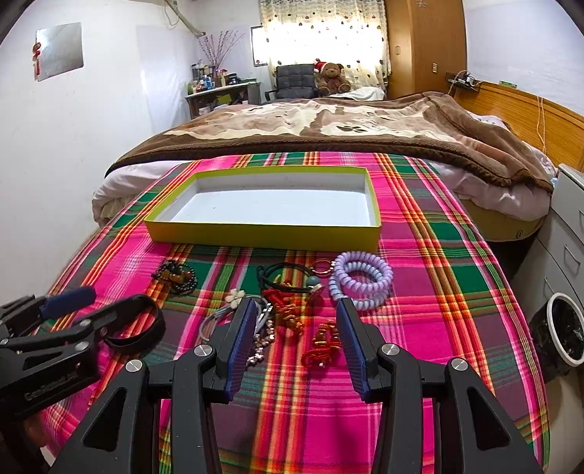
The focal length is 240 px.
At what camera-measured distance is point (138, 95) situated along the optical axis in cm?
140.2

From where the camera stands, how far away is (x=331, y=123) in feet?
3.237

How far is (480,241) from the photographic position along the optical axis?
0.754 ft

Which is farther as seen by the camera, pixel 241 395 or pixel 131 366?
pixel 241 395

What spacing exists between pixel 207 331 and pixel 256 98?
264.9cm

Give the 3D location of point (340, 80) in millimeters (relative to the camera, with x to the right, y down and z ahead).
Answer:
(515, -1684, 2122)

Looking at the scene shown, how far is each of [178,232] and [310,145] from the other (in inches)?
17.71

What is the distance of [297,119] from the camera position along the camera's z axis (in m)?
1.067

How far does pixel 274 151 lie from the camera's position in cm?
61.7

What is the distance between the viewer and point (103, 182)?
2.152 ft

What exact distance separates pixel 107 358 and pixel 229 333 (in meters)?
0.171

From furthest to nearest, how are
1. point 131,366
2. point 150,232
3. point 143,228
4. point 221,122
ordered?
point 221,122 → point 143,228 → point 150,232 → point 131,366

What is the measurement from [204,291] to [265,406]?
0.405 ft

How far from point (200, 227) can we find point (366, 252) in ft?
0.576

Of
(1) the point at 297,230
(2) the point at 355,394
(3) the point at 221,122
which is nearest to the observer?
(2) the point at 355,394

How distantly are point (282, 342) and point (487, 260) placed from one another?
9.40 inches

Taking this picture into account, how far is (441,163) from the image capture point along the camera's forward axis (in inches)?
20.98

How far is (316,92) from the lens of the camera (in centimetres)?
216.1

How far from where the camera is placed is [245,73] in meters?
2.264

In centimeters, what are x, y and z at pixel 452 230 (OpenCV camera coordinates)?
(19.8, -0.9, 24.8)

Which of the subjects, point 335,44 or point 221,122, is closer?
point 221,122

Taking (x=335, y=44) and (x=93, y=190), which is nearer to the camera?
(x=93, y=190)

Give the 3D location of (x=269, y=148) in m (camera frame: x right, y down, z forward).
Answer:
(-0.062, -0.239, 0.615)
